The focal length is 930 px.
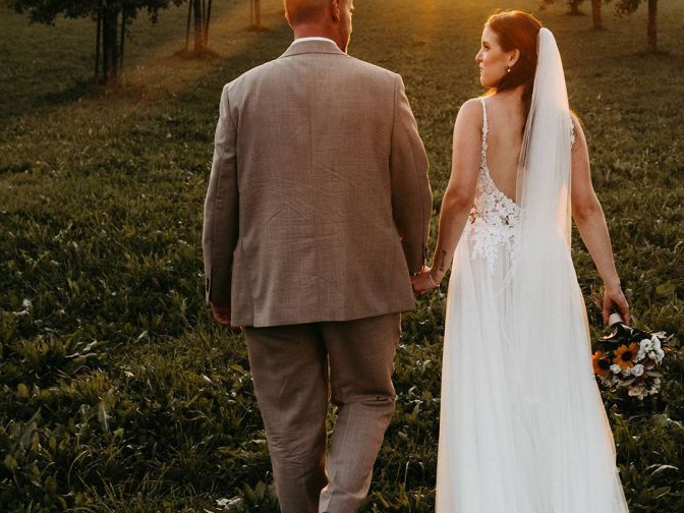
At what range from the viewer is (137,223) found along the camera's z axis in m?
11.2

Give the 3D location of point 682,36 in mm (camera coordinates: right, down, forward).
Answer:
(13065, -8482, 34584)

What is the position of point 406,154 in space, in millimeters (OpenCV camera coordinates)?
(296, -457, 4173)

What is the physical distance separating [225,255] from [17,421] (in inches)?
111

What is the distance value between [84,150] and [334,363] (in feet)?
41.4

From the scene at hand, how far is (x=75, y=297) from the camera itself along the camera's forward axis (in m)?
8.76

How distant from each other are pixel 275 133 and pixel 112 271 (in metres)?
5.81

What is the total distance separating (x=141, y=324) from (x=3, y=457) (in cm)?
245

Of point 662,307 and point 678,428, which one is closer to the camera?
point 678,428

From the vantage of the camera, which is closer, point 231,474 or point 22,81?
point 231,474

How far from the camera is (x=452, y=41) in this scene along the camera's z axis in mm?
34163

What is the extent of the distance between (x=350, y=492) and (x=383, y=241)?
3.72ft

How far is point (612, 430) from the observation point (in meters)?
5.71

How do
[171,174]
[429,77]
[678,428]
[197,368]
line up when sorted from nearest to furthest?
[678,428], [197,368], [171,174], [429,77]

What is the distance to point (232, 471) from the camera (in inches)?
224

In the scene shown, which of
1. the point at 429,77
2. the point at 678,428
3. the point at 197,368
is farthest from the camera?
the point at 429,77

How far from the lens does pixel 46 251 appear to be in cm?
999

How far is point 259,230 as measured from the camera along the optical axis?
4.12 m

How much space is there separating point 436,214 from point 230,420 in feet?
19.0

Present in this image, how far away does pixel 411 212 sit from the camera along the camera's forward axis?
4280 mm

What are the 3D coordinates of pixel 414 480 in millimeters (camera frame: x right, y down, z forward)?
(437, 1333, 5473)

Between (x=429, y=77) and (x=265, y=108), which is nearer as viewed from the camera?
(x=265, y=108)

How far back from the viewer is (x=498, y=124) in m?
4.44
